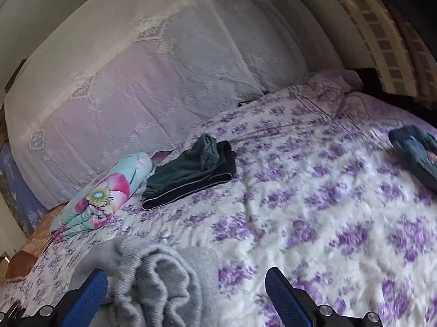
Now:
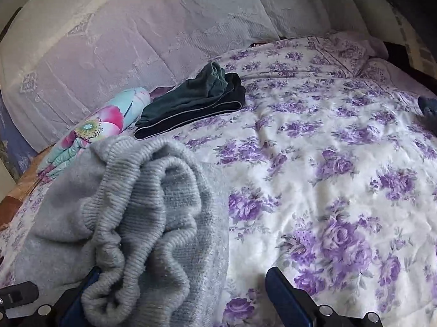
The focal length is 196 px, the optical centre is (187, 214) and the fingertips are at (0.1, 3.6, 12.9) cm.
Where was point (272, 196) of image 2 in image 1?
[252, 266]
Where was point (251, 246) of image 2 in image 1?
[236, 303]
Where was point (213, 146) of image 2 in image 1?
[209, 224]
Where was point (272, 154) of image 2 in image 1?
[255, 229]
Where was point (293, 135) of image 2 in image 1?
[272, 207]
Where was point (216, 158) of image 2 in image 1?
[212, 235]
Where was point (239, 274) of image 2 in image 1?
[227, 321]
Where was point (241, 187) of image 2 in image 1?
[230, 260]
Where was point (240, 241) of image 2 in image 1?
[228, 300]
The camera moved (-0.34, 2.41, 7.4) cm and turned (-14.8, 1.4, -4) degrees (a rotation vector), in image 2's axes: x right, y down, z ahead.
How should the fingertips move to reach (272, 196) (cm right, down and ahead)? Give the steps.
Match in image 1: (252, 266)
Lens distortion: too large to triangulate
Depth ≈ 15.3 cm
Right of the camera ≈ 7.2 cm
Down from the camera ≈ -1.5 cm
From the fingertips = (right, down, depth) - fingertips = (7.2, -1.5, 15.3) - (0.1, 3.6, 12.9) = (7.1, -5.1, 2.4) cm
Between the fingers? no
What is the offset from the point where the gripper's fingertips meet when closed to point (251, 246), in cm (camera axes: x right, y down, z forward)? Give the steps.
Match in image 1: (236, 303)
Lens distortion: large, but it mostly cancels out here
Without the rotation = (236, 303) rotated by (14.8, -1.4, 4) degrees = (223, 250)
Disparity in x = 223 - 251 = -28 px
Pixels from centre = 223 - 187 = 36 px
Depth = (focal length * move right - pixels from centre * move ahead) / disparity = (196 * (-0.34) - 36 * 7.4) / (-28) = (-66.64 - 266.4) / (-28) = -333.04 / (-28) = 11.9 cm
Right of the camera ≈ 4.1 cm
Down from the camera ≈ 2.0 cm
From the fingertips = (right, down, depth) - fingertips = (4.1, 2.0, 11.9) - (0.1, 3.6, 12.9) = (4.0, -1.6, -1.0) cm
Between the fingers? no
